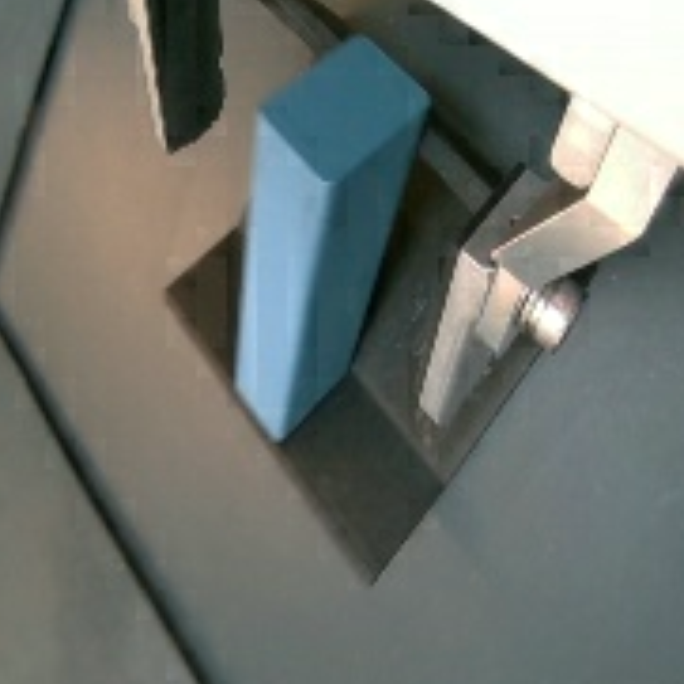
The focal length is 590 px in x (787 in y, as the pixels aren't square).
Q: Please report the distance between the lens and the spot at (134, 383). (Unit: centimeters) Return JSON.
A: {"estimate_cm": 30.1}
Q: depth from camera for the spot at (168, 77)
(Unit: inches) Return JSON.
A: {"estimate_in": 5.9}
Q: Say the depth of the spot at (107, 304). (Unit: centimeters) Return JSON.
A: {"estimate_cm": 30.5}
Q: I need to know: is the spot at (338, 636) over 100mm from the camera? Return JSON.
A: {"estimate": true}
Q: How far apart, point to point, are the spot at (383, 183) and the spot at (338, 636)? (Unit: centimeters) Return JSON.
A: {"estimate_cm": 16.3}
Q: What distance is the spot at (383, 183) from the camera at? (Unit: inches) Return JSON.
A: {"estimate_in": 6.2}
